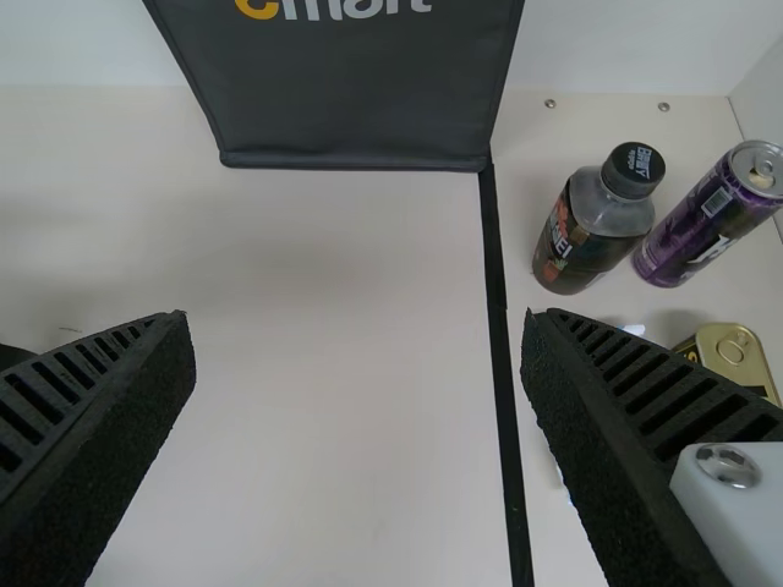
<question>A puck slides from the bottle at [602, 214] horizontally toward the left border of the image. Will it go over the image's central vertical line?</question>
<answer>yes</answer>
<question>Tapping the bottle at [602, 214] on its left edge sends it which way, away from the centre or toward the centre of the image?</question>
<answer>away from the centre</answer>
